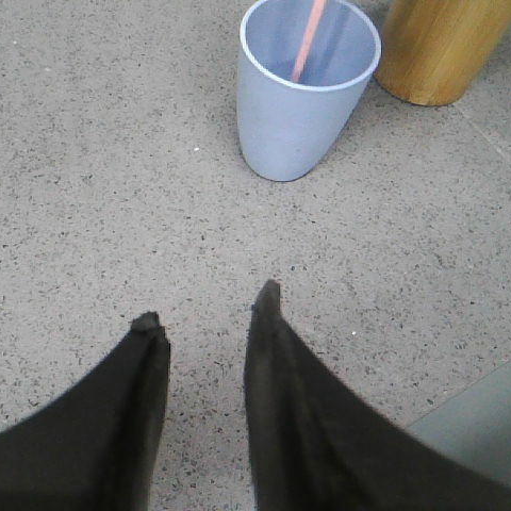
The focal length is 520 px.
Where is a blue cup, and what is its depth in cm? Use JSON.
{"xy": [292, 122], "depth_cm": 29.8}
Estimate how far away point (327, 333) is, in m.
0.32
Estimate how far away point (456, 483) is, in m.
0.06
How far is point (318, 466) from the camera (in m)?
0.07
